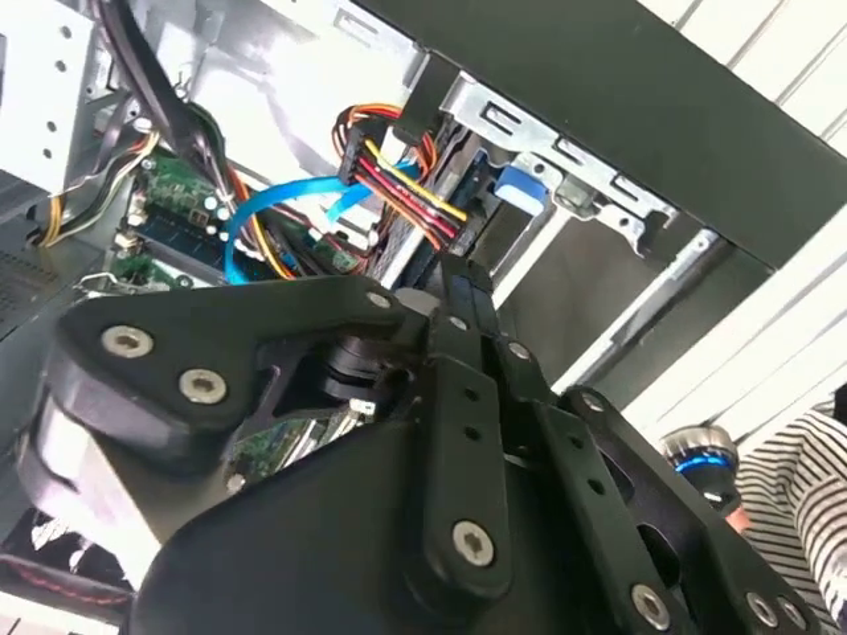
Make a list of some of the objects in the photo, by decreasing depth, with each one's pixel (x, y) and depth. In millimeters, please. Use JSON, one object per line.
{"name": "green circuit board", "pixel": [139, 269], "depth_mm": 363}
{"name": "green circuit board", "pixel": [170, 183], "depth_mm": 328}
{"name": "blue flat cable", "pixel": [271, 196], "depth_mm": 202}

